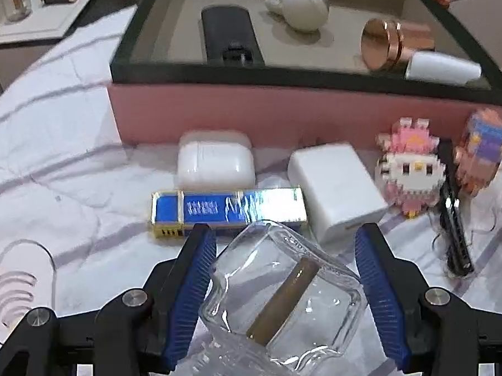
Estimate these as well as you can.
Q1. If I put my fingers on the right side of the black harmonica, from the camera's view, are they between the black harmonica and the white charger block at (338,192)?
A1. no

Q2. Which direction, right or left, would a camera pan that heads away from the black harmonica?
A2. left

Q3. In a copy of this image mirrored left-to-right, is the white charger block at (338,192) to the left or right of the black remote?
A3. left

